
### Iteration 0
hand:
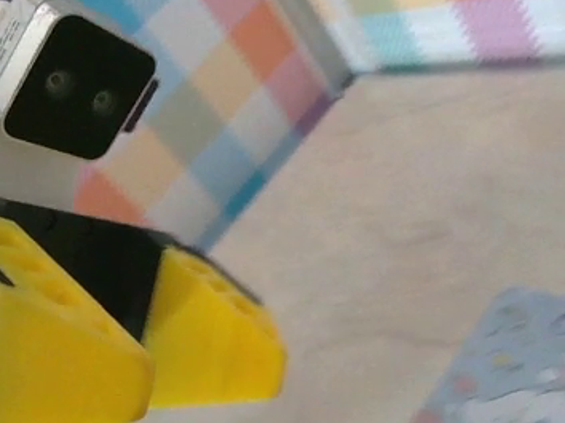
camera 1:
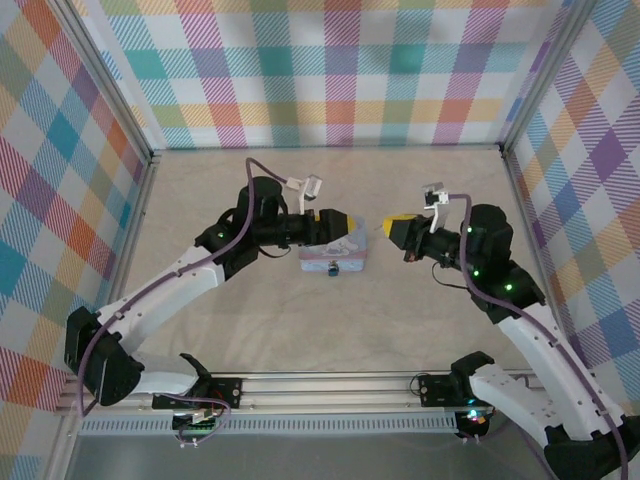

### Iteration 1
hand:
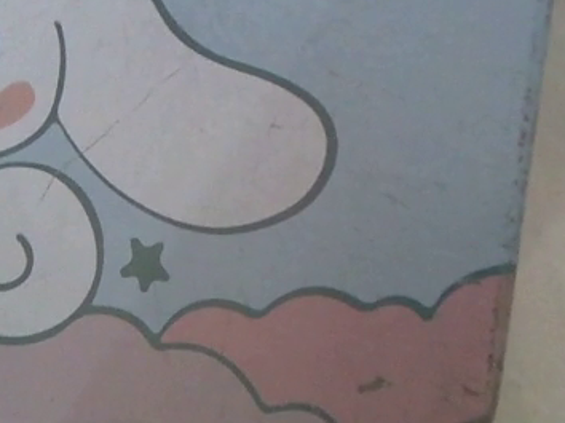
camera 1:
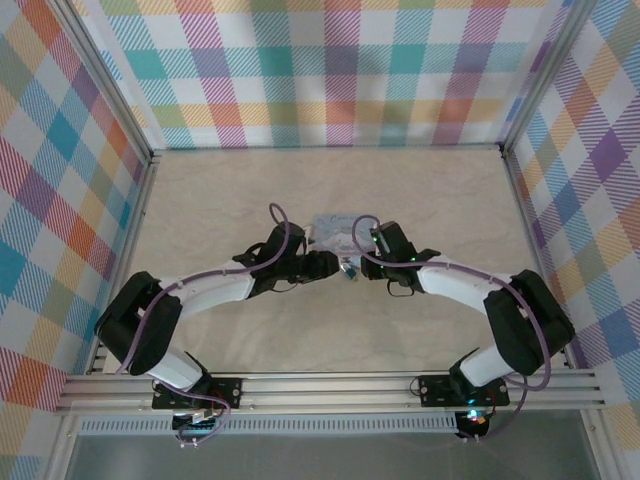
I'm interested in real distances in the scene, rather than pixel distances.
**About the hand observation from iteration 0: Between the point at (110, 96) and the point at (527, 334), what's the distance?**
30.0 centimeters.

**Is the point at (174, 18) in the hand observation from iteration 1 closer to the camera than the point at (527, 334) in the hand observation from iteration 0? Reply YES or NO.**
YES.

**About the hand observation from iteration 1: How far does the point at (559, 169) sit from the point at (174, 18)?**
9.3 centimeters.

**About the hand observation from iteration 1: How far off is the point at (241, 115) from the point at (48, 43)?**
2.6 centimeters.

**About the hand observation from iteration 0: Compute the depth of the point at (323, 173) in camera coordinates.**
80.7 centimeters.

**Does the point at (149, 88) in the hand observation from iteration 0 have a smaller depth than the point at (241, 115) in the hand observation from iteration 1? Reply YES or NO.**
NO.

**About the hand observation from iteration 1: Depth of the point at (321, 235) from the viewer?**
6.5 centimeters.

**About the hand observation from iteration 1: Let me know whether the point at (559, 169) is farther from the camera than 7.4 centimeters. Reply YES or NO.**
YES.

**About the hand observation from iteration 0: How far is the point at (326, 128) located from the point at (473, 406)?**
56.8 centimeters.

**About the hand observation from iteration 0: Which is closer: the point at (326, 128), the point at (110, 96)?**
The point at (110, 96).

